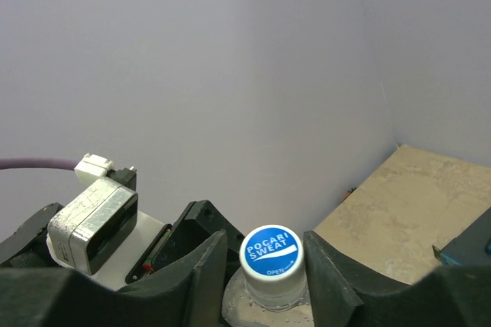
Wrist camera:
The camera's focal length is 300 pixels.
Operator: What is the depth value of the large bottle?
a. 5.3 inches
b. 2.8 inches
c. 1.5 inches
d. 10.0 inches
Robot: a
